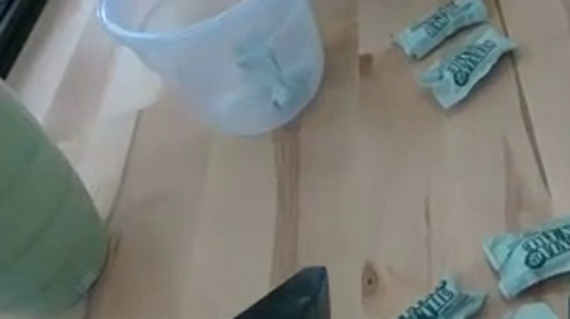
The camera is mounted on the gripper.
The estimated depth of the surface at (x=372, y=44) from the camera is 372 millimeters.
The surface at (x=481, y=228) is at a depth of 262 millimeters.
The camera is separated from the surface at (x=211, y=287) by 299 millimeters.
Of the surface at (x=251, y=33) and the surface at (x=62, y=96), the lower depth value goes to the surface at (x=251, y=33).
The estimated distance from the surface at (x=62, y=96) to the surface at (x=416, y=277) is 299 millimeters.
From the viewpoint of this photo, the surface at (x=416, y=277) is 259 millimeters away.
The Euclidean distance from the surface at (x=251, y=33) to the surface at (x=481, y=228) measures 139 millimeters.
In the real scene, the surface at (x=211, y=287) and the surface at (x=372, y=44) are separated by 171 millimeters, point to point.
